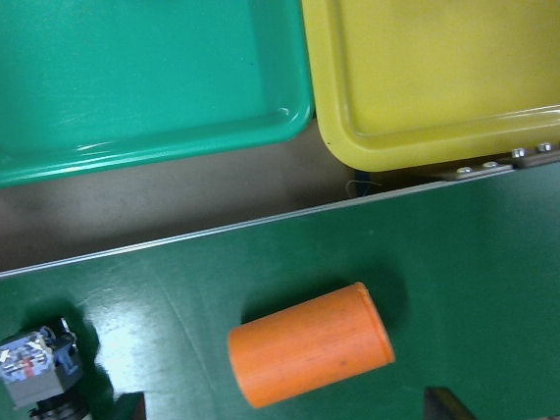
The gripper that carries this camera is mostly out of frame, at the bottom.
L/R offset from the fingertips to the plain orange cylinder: Right 2.7cm
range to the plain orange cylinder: 23.7cm
